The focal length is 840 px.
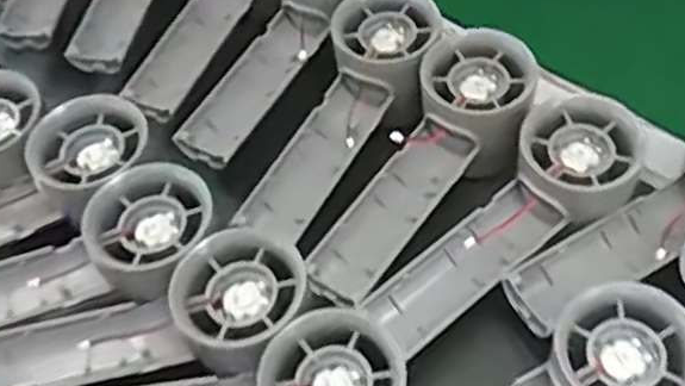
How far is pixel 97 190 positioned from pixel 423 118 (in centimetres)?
16.1

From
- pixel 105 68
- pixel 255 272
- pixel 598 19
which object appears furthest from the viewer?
pixel 598 19

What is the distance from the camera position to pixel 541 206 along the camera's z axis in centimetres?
38.7

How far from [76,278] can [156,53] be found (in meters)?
0.145

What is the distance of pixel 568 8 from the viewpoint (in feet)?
2.240

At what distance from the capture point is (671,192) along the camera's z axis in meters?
0.394

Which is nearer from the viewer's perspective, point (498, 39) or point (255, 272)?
point (255, 272)

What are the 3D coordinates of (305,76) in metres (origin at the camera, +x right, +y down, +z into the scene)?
(-0.019, -0.062, 0.451)

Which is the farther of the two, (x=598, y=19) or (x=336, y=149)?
(x=598, y=19)

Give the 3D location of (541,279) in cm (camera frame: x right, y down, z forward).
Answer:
(8.9, 3.9, 37.0)

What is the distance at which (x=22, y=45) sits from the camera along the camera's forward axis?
1.612 ft

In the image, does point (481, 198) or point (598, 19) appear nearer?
point (481, 198)

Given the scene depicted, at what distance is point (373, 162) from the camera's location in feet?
1.359

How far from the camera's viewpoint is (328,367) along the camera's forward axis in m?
0.339

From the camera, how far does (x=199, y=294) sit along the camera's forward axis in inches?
14.23

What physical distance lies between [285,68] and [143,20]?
0.090 metres

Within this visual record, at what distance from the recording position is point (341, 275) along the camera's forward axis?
386 millimetres

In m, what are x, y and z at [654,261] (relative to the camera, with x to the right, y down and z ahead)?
(0.139, 0.030, 0.365)

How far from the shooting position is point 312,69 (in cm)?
45.5

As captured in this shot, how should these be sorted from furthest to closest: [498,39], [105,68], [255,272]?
[105,68] > [498,39] > [255,272]

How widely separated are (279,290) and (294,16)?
181 millimetres

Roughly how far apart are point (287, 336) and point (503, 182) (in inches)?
5.30

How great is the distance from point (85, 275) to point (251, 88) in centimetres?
13.2
